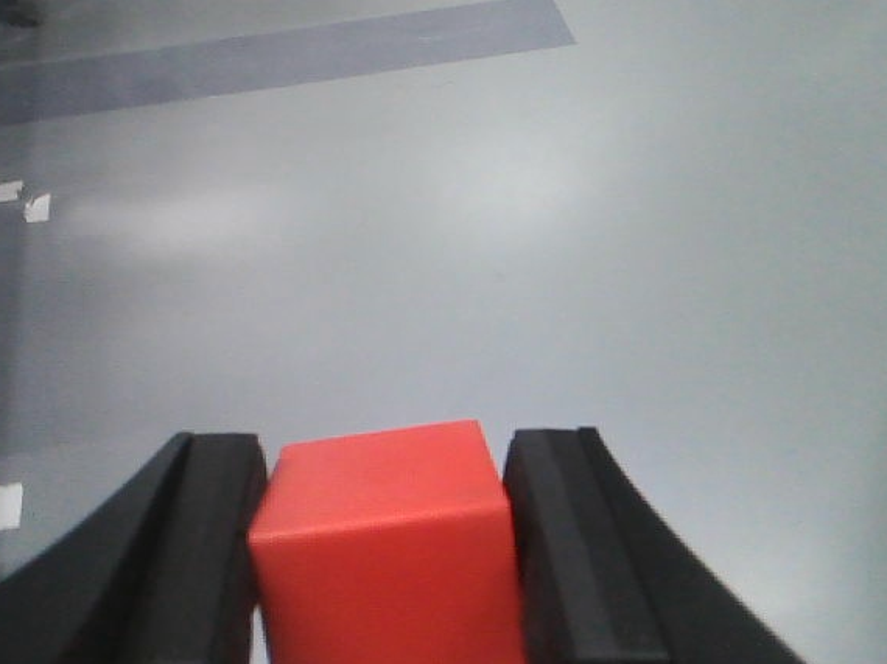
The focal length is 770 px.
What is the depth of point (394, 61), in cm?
170.3
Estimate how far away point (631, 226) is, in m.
1.434
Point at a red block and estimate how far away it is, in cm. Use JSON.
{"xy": [383, 551], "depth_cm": 11.5}
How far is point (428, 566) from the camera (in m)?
0.111
